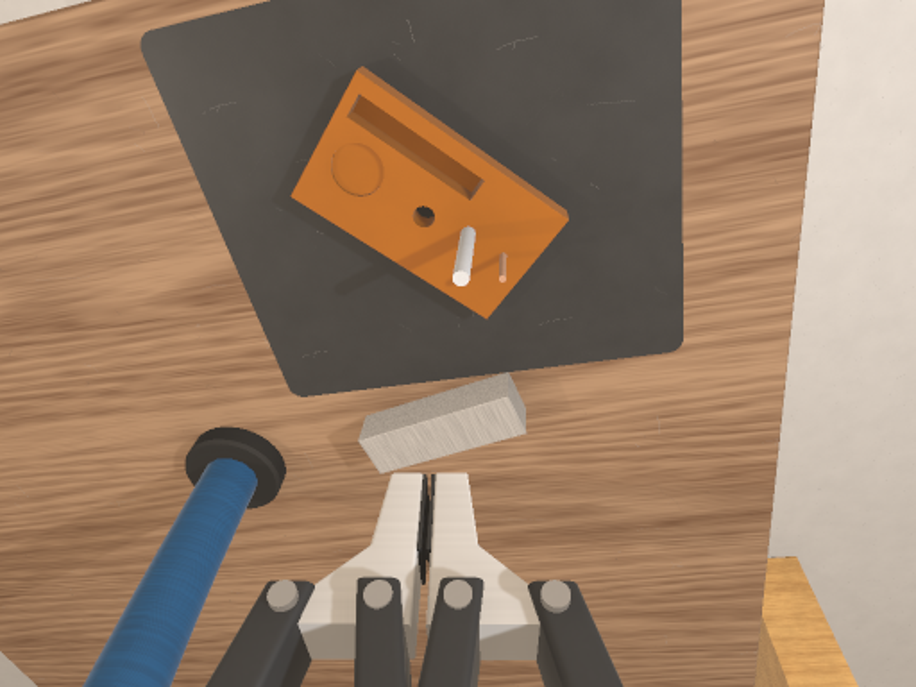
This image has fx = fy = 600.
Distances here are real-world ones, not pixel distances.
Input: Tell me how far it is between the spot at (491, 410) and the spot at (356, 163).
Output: approximately 8.3 inches
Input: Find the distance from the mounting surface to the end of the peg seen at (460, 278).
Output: approximately 2.7 inches
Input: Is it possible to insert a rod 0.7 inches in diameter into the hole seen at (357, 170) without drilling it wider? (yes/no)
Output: yes
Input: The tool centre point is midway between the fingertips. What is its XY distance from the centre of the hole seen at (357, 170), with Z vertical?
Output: approximately 3.5 inches
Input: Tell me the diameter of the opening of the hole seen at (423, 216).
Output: approximately 0.6 inches
